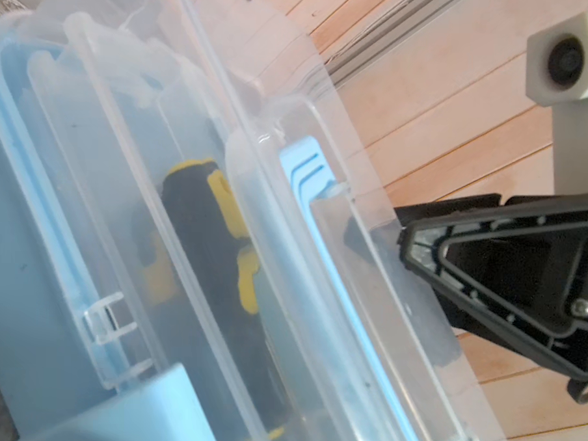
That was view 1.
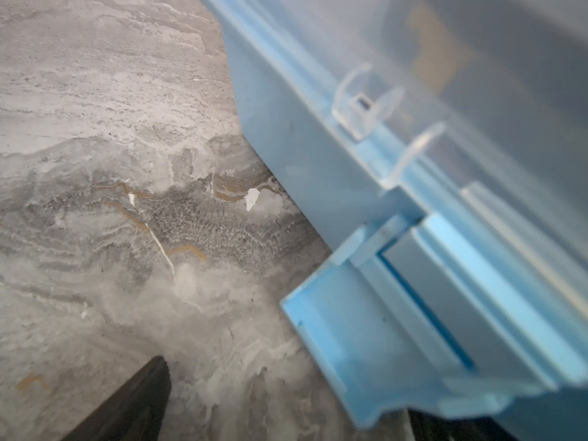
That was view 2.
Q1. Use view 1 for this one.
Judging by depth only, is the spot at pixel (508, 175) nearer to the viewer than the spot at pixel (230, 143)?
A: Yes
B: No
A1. B

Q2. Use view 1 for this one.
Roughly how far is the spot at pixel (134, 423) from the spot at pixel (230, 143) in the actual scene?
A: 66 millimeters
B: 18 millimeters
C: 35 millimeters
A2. A

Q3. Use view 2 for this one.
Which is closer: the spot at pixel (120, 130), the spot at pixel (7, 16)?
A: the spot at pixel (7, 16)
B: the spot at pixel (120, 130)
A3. B

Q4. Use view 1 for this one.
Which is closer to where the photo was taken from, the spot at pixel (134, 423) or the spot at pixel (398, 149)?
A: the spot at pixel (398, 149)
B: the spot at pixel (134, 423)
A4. B

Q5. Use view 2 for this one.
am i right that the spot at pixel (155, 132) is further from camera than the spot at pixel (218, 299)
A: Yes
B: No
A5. A

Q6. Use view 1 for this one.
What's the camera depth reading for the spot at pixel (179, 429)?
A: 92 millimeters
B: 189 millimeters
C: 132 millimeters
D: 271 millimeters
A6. A

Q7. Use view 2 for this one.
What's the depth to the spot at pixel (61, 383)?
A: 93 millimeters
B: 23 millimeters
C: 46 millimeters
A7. A

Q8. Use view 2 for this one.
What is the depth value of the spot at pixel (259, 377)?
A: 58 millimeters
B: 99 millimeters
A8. B

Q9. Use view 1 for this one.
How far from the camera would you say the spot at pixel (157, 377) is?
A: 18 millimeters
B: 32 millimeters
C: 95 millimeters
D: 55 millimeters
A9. C

